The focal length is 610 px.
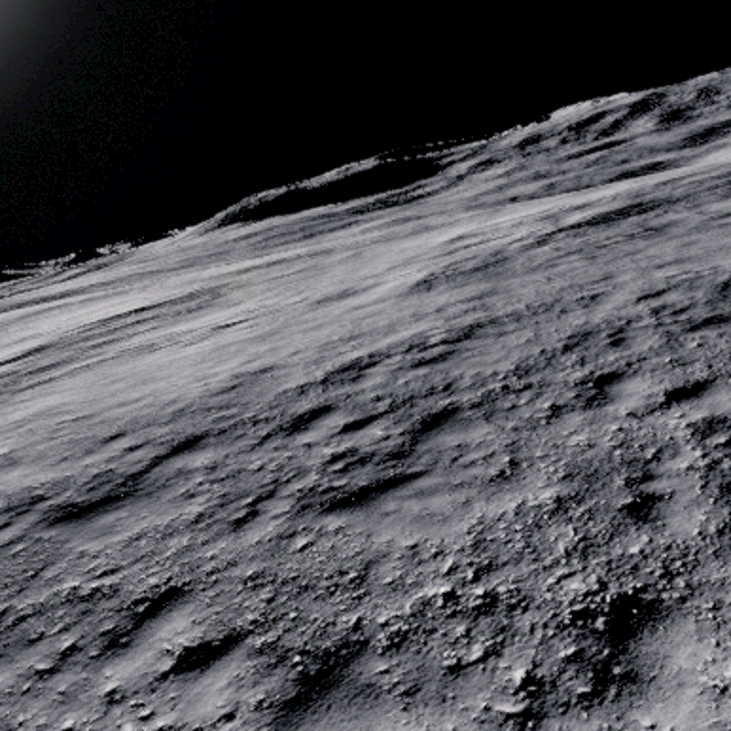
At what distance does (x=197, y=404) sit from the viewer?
37.5ft

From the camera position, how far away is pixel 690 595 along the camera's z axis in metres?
4.24

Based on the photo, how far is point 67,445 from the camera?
11.1m

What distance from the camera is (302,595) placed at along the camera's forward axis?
5.30 metres

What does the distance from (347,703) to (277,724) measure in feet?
1.66

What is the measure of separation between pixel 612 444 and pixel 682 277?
6.30 meters

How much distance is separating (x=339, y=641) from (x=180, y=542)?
2766 millimetres

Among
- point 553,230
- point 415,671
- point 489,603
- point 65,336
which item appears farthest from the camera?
point 65,336

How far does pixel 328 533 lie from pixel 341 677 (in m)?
1.89

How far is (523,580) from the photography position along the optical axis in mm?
4788

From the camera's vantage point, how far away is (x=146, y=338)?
21.2 m

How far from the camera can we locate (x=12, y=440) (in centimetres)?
1249

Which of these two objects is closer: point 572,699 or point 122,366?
point 572,699

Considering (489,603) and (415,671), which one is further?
(489,603)

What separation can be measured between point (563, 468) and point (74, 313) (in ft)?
123

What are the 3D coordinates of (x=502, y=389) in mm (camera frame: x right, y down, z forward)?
(1889, 345, 8386)

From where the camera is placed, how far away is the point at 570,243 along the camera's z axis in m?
17.9

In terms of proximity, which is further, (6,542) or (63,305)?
(63,305)

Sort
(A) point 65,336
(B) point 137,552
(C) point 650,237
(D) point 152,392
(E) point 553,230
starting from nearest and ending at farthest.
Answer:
1. (B) point 137,552
2. (D) point 152,392
3. (C) point 650,237
4. (E) point 553,230
5. (A) point 65,336

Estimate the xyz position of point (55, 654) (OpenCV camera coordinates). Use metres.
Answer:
(-2.83, 2.65, 5.39)

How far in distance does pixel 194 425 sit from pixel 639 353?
7078 mm

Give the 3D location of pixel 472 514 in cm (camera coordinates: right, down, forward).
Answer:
(103, 145, 581)

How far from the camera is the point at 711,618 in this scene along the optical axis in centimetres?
402
